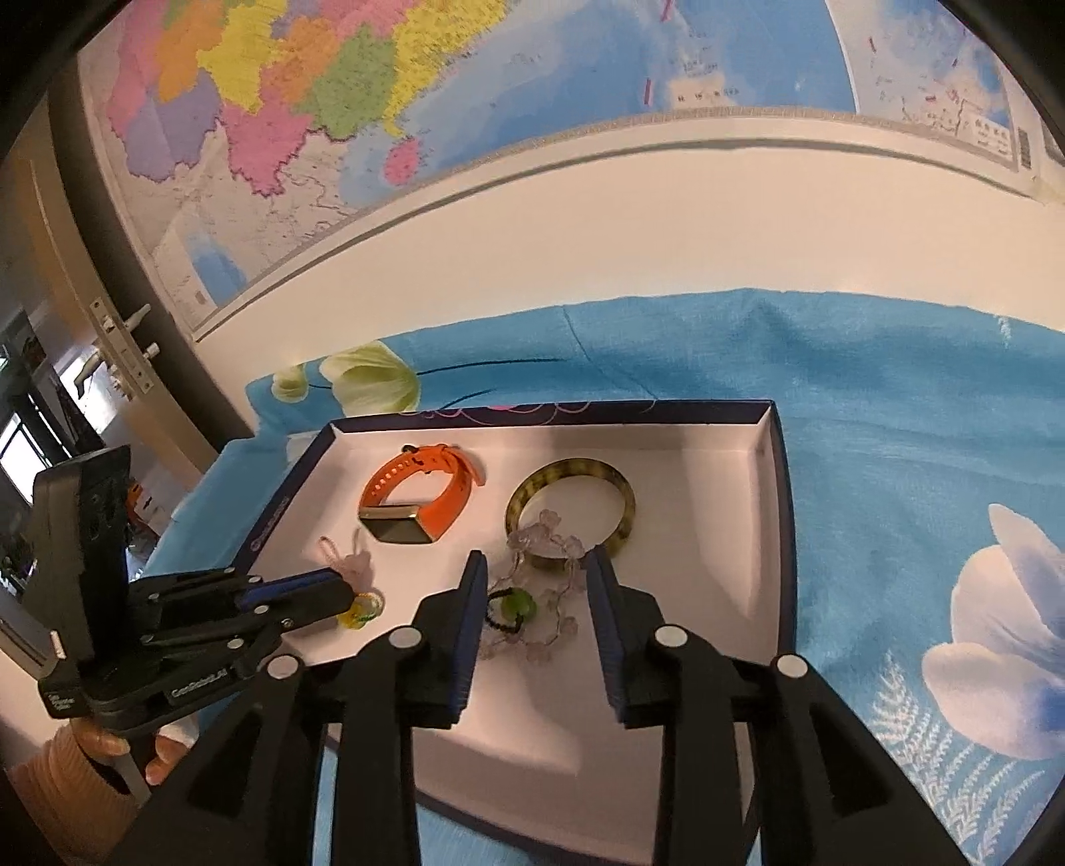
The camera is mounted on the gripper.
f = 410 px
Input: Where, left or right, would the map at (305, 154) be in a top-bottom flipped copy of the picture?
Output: left
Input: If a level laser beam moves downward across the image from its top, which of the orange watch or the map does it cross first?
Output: the map
